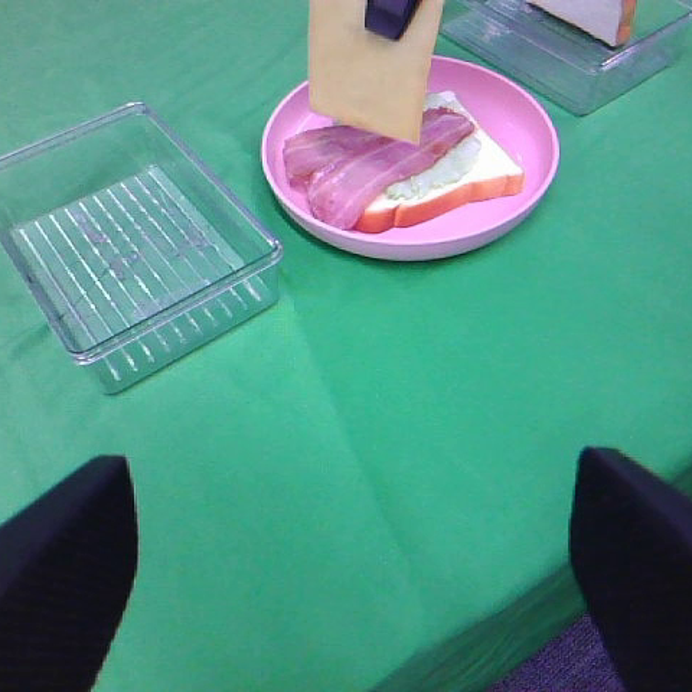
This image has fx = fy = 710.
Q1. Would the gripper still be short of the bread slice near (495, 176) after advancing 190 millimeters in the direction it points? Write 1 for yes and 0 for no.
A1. 1

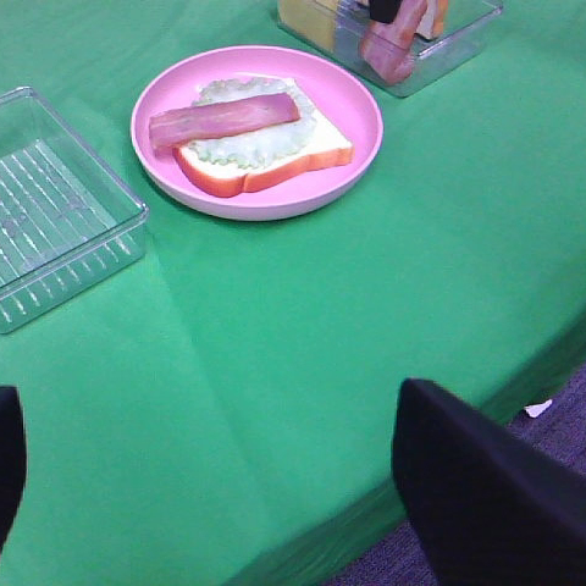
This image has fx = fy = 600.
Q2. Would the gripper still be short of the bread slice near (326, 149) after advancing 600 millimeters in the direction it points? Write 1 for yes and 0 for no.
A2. 0

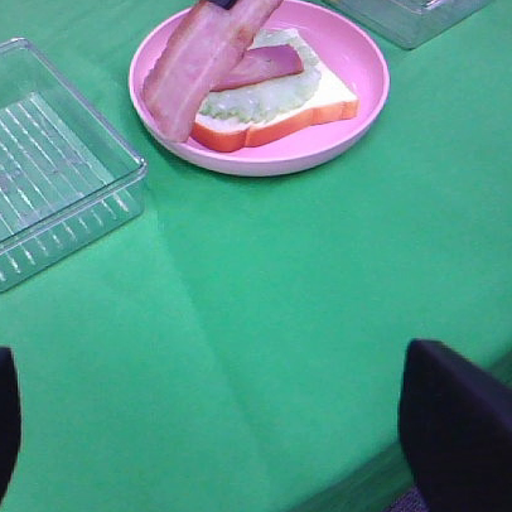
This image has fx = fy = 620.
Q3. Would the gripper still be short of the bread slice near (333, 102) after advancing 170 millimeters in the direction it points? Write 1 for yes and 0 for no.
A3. 1

